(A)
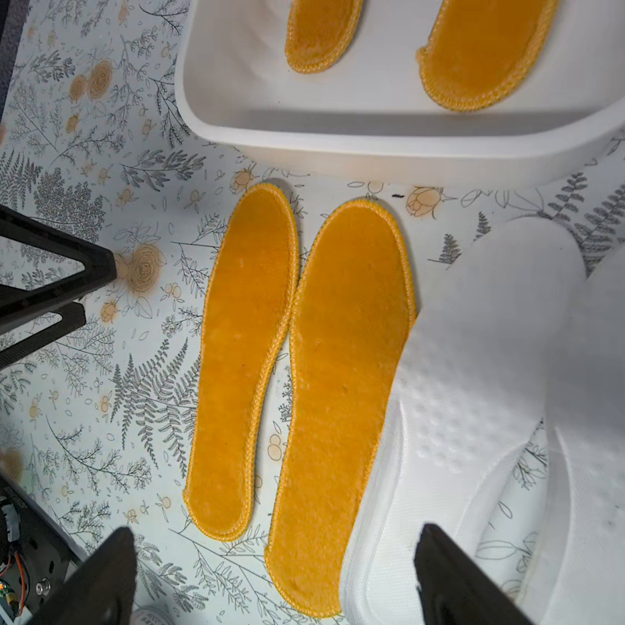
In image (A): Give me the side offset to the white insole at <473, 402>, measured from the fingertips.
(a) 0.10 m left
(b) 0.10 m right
(b)
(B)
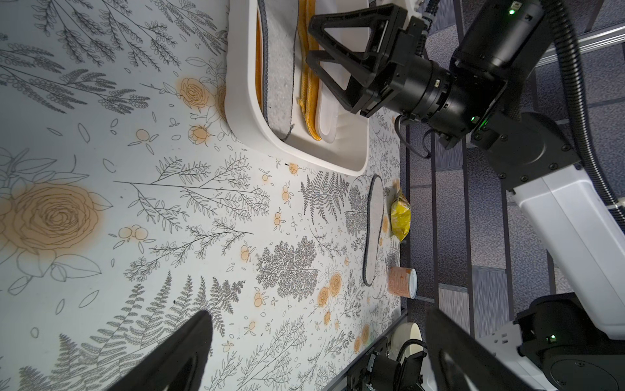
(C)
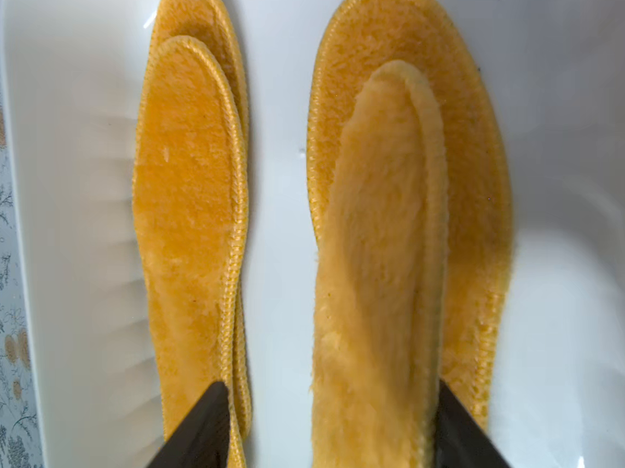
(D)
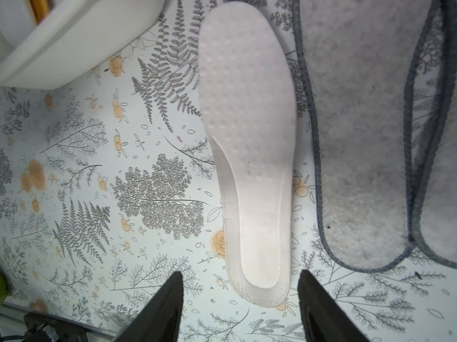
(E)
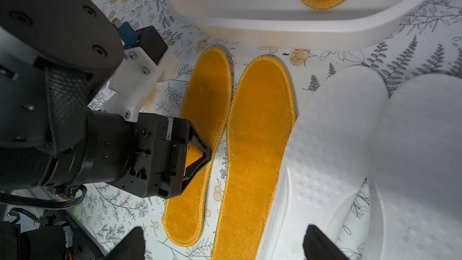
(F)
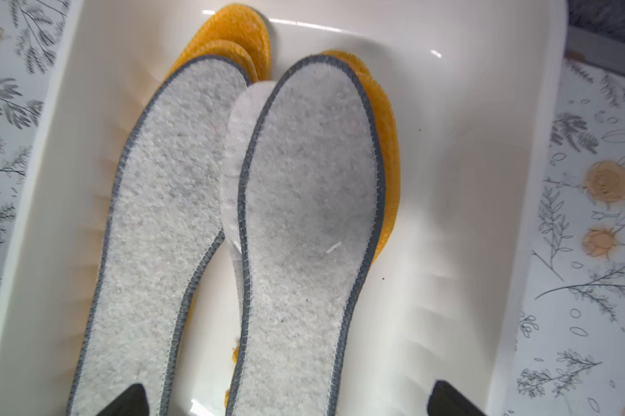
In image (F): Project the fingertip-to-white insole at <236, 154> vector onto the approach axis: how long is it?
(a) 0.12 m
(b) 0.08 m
(a)
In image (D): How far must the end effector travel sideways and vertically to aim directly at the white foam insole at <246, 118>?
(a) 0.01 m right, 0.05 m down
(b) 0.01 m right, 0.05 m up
(b)
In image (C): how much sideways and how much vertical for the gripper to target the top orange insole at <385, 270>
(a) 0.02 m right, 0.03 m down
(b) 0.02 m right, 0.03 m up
(b)
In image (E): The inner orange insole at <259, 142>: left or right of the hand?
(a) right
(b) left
(a)
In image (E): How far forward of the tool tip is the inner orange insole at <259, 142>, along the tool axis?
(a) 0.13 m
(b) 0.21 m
(a)
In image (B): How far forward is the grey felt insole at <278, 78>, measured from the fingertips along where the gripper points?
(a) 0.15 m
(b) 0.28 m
(b)
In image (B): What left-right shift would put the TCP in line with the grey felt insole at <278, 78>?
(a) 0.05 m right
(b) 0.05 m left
(b)
